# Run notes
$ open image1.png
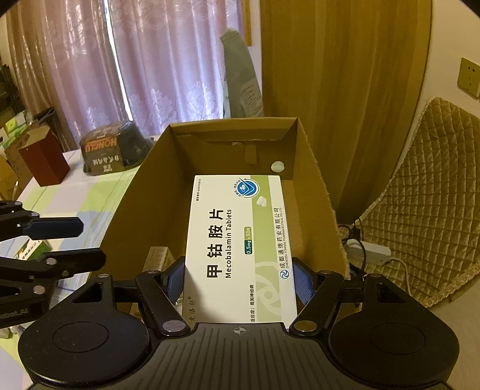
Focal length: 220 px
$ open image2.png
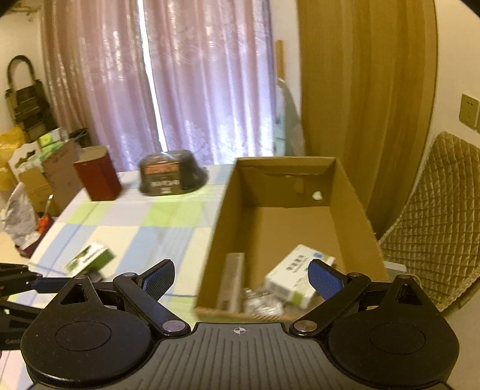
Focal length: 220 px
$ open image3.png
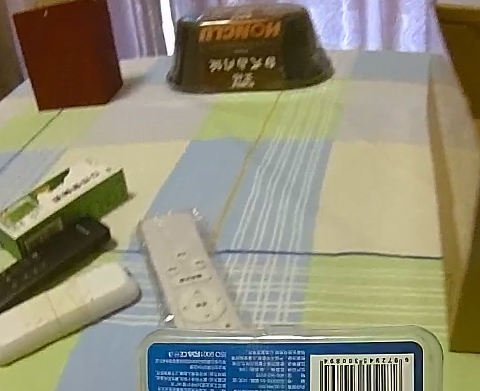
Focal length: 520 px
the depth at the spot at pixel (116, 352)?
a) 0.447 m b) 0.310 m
b
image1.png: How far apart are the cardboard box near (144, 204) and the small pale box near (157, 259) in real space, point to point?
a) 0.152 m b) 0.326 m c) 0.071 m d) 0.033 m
c
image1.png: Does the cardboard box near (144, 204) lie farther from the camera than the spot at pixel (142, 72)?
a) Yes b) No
b
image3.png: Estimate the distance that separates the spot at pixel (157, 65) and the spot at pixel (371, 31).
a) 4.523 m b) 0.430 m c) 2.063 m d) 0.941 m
d
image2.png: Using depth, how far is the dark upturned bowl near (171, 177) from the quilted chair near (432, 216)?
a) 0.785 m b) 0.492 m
a
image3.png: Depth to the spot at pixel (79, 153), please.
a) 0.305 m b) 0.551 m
b
